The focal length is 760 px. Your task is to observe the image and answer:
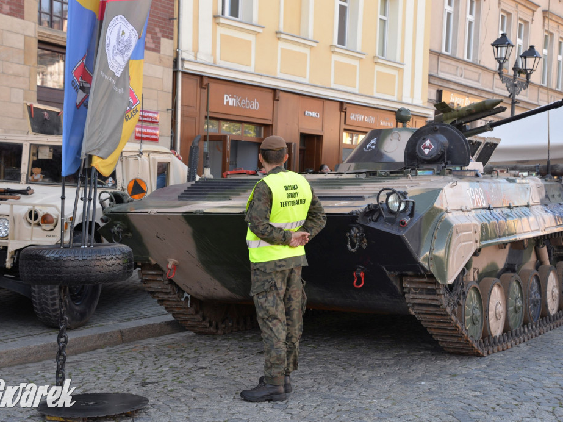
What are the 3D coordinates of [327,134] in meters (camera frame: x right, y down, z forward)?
(1.00, -1.67, 16.58)

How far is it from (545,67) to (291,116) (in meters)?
14.2

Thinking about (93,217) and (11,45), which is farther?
(11,45)

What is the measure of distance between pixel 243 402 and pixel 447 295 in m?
1.82

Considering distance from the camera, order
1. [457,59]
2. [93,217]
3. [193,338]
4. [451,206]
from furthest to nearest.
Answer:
1. [457,59]
2. [193,338]
3. [451,206]
4. [93,217]

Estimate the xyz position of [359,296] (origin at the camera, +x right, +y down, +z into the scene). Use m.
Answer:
(0.61, 0.67, 5.92)

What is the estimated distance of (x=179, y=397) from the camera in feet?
16.4

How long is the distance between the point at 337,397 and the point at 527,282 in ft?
10.7

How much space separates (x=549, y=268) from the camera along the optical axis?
8.19 meters

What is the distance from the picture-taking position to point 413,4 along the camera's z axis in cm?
1837

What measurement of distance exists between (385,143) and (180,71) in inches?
236

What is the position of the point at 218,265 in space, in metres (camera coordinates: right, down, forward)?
(-0.51, 0.44, 6.17)

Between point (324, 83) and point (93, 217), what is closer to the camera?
point (93, 217)

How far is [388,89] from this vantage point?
18192 millimetres

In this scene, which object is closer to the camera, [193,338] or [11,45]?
[193,338]

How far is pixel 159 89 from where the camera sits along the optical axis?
12859 mm

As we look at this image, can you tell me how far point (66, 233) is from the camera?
6967 mm

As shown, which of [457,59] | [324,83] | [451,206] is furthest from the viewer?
[457,59]

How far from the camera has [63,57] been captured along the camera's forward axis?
1192 centimetres

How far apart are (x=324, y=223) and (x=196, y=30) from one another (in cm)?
906

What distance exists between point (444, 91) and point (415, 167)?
13.4 meters

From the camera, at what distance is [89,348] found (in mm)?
6549

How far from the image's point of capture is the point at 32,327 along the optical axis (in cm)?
697
